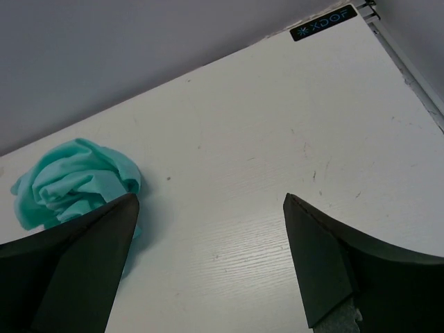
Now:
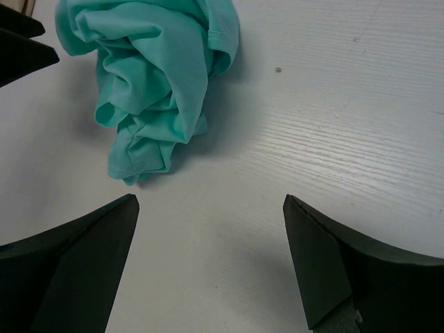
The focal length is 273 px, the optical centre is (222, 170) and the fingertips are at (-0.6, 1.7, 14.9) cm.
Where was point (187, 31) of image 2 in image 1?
[107, 175]
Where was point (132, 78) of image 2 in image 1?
[81, 210]
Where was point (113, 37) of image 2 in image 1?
[64, 193]
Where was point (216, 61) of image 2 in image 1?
[131, 189]
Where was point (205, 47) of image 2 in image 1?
[120, 181]
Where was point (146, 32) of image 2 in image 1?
[84, 180]
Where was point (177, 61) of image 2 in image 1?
[106, 188]
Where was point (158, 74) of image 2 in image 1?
[96, 204]
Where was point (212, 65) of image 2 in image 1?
[129, 190]
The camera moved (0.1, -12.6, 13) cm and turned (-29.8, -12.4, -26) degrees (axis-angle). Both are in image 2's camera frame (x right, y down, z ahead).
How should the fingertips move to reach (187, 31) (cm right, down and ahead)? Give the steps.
In image 1: (107, 175)
Lens distortion: small
With the camera's turn undone = (107, 175) rotated by (29.8, 12.4, 26) degrees = (202, -17)
Disparity in y = -17 - 31 = -48 px
Pixels from centre = -17 - 170 = -187 px
Depth = (focal length × move down - pixels from centre × move ahead) / disparity = (273 × (-12.6) - (-187) × 13) / (-48) = (-3439.8 - (-2431)) / (-48) = -1008.8 / (-48) = 21.0 cm
Right of the camera = (x - centre x) × depth / focal length = (187 - 222) × 21.0 / 273 = -2.7 cm
Down from the camera = (y - centre y) × depth / focal length = (31 - 170) × 21.0 / 273 = -10.7 cm
From the fingertips = (right, down, depth) - fingertips = (-2.7, -10.7, 21.0) - (-0.6, 1.7, 14.9) = (-2.1, -12.4, 6.1) cm
If I closed now, would that point be between the fingertips? no
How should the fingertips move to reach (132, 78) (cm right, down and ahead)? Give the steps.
In image 1: (81, 210)
Lens distortion: small
With the camera's turn undone = (81, 210) rotated by (29.8, 12.4, 26) degrees = (167, 13)
Disparity in y = 13 - 78 = -65 px
Pixels from centre = 13 - 170 = -157 px
Depth = (focal length × move down - pixels from centre × move ahead) / disparity = (273 × (-12.6) - (-157) × 13) / (-65) = (-3439.8 - (-2041)) / (-65) = -1398.8 / (-65) = 21.5 cm
Right of the camera = (x - centre x) × depth / focal length = (132 - 222) × 21.5 / 273 = -7.1 cm
Down from the camera = (y - centre y) × depth / focal length = (78 - 170) × 21.5 / 273 = -7.2 cm
From the fingertips = (right, down, depth) - fingertips = (-7.1, -7.2, 21.5) - (-0.6, 1.7, 14.9) = (-6.5, -8.9, 6.6) cm
If I closed now, would that point be between the fingertips? no
